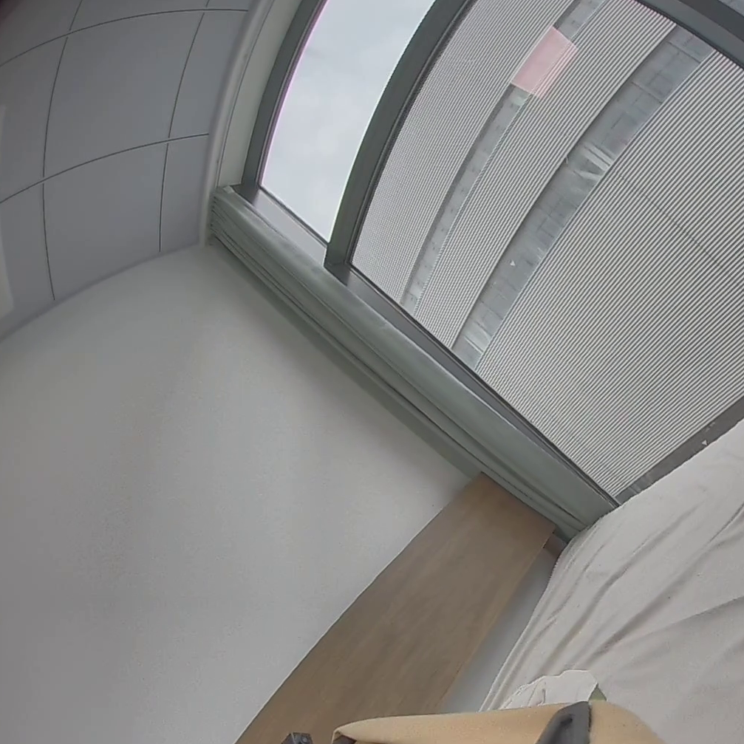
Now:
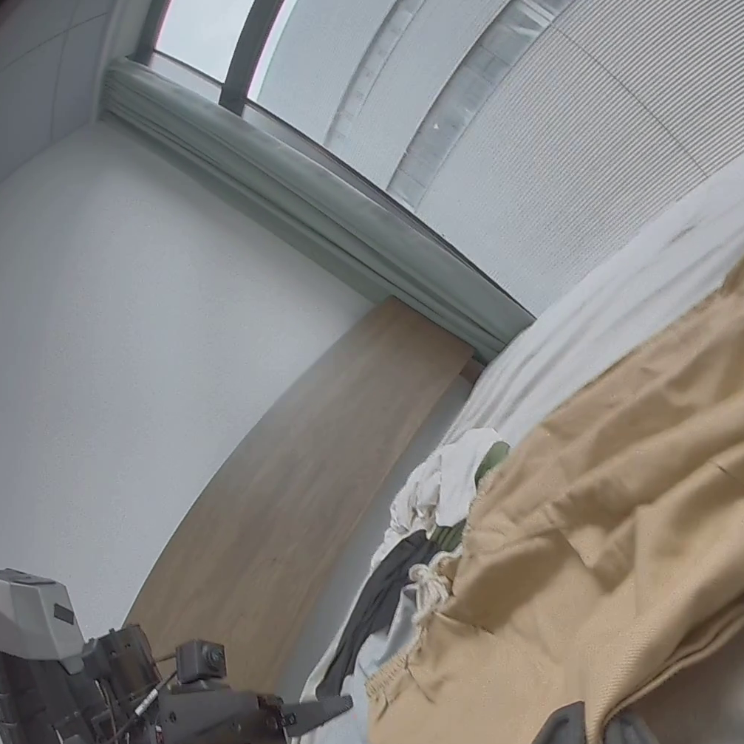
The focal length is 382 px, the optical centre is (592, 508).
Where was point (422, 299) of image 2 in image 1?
[511, 481]
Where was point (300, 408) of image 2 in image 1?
[400, 583]
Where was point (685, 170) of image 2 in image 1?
out of view
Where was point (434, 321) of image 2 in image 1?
[520, 498]
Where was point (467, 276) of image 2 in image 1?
[553, 465]
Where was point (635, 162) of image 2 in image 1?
[707, 375]
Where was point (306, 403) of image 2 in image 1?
[406, 578]
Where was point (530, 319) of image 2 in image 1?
[607, 506]
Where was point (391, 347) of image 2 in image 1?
[483, 526]
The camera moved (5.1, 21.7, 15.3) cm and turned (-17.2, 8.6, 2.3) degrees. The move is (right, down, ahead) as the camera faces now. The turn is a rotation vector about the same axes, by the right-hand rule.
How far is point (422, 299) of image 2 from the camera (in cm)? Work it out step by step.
Same point in image 1: (511, 481)
Lens distortion: too large to triangulate
Depth by eye: about 117.9 cm
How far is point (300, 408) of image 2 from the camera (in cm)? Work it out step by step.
Same point in image 1: (400, 583)
Lens distortion: too large to triangulate
Depth by eye: about 90.0 cm
